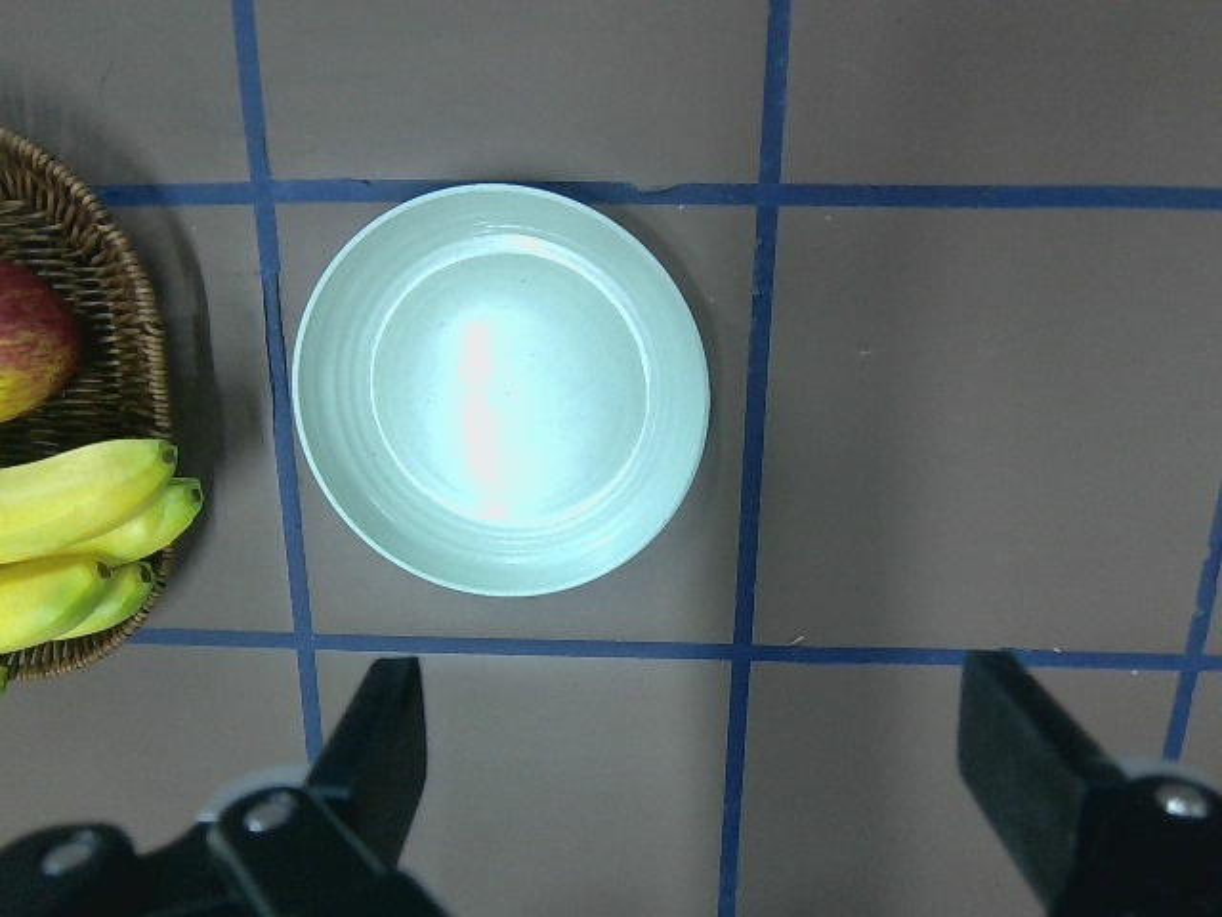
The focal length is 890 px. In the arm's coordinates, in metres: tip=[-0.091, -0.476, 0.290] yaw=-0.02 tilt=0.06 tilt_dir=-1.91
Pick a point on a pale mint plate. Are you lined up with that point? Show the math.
Pale mint plate: pixel (503, 373)
Spot straight below the gripper: (674, 385)
Offset right in the picture: about -0.082 m
Offset up in the picture: about 0.005 m
Picture right, in the arm's axes = (cos(yaw), sin(yaw)) = (cos(-0.02), sin(-0.02)) = (1.000, -0.020)
Picture up, in the arm's axes = (-sin(yaw), cos(yaw)) = (0.020, 1.000)
Move = offset right * picture right + offset up * picture up = -0.082 * (1.000, -0.020) + 0.005 * (0.020, 1.000) = (-0.082, 0.007) m
Goal = tip + move = (-0.091, -0.476) + (-0.082, 0.007) = (-0.173, -0.469) m
Length of the move = sqrt((-0.082)^2 + 0.007^2) = 0.082 m
Lined up (within 0.02 m)? 0.082 >= 0.02, so no
